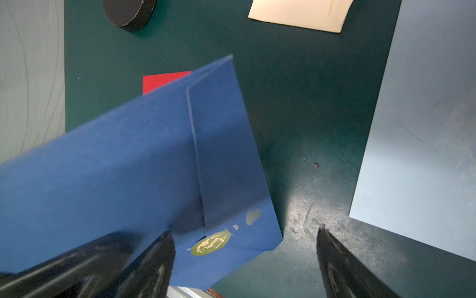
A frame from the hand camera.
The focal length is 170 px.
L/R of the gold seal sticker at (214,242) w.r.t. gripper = Left.
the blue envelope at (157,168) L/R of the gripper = Left.
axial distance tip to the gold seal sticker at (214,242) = 29 millimetres.
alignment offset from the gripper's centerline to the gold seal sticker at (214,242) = 24 millimetres to the left, 43 millimetres down.
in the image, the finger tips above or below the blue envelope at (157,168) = Below.
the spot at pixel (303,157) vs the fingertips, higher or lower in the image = Higher.
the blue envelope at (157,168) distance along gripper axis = 6 millimetres.
